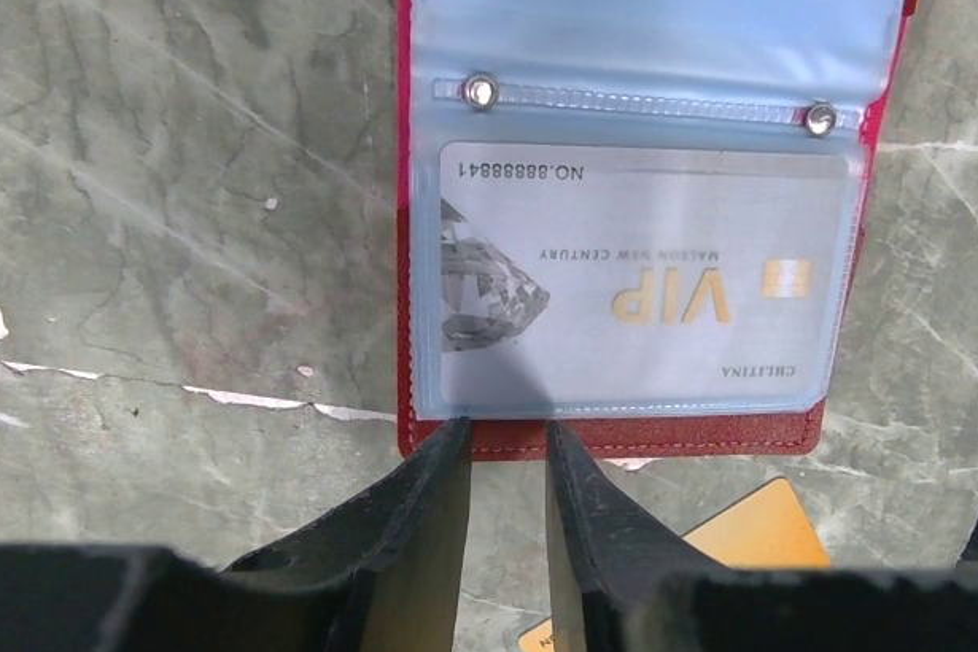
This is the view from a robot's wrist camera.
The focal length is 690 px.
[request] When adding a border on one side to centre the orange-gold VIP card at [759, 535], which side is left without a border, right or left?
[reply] left
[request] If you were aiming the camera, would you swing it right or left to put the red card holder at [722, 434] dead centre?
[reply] right
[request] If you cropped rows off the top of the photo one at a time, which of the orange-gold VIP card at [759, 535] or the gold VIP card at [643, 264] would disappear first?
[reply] the gold VIP card
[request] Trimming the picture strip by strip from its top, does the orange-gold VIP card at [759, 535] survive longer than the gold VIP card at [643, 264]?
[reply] yes
